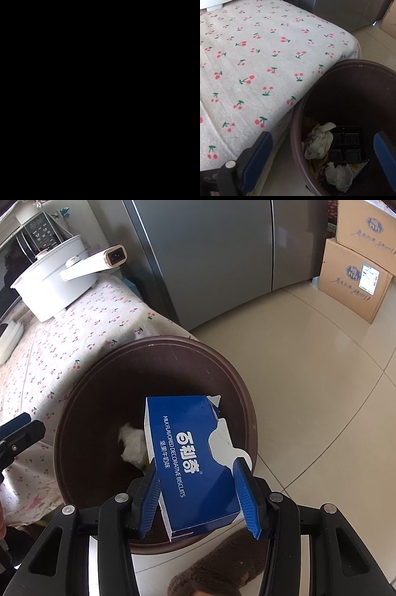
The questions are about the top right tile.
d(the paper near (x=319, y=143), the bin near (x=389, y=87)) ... 19.0 cm.
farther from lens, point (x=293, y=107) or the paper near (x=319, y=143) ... The paper near (x=319, y=143).
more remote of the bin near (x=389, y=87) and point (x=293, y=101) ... The bin near (x=389, y=87).
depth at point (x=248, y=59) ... 18.1 cm.
